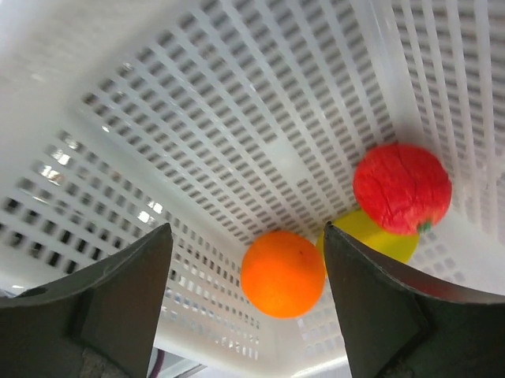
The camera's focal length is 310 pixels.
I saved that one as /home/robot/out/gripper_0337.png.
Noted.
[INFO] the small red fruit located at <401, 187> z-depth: 212 mm
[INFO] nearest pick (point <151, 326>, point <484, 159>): point <151, 326>
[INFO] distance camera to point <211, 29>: 177 mm
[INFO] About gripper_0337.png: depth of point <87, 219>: 186 mm
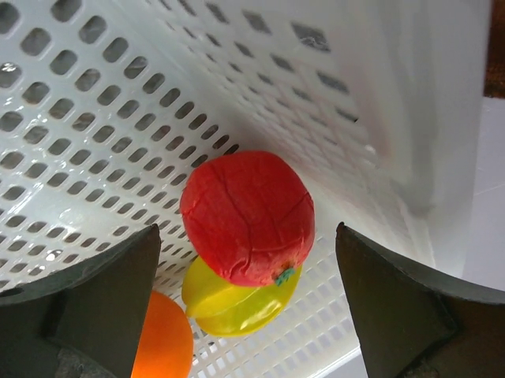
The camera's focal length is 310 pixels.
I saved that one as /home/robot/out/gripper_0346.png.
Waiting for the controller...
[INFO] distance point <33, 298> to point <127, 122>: 88 mm
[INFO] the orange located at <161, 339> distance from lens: 177 mm
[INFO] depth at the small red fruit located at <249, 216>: 132 mm
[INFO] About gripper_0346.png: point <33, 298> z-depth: 66 mm
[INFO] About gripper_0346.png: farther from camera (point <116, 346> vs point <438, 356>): point <116, 346>
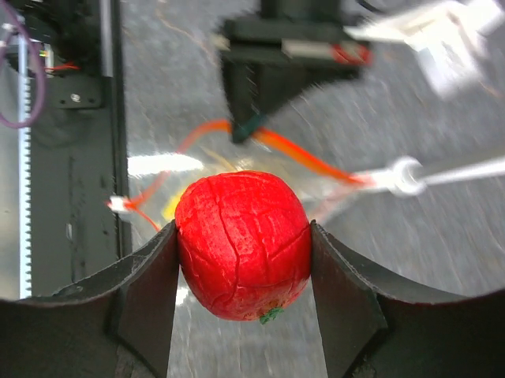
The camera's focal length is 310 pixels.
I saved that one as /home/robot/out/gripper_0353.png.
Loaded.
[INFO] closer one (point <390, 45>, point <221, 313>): point <221, 313>
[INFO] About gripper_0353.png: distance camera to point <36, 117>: 443 mm
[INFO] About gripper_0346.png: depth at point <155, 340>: 174 mm
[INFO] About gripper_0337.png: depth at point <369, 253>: 105 mm
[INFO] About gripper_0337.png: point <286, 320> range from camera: 315 mm
